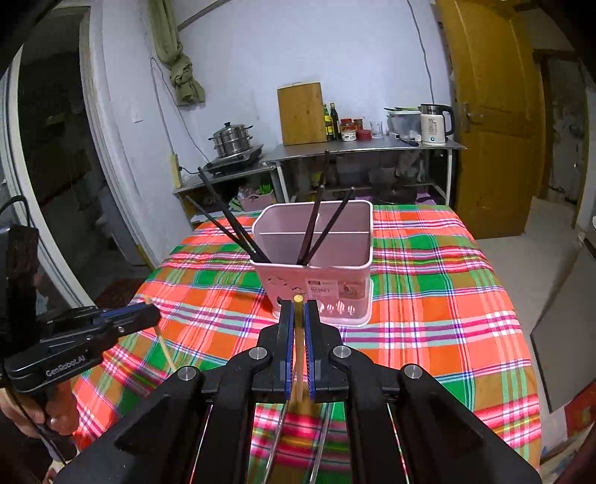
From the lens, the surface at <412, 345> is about 24.3 centimetres away.
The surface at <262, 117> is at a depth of 146.9 centimetres.
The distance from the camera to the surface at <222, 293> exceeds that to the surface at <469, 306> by 13.5 centimetres.
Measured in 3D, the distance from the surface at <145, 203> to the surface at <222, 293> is 115.3 centimetres.
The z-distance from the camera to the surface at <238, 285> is 40.0 centimetres.
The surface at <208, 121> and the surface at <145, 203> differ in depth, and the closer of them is the surface at <145, 203>.
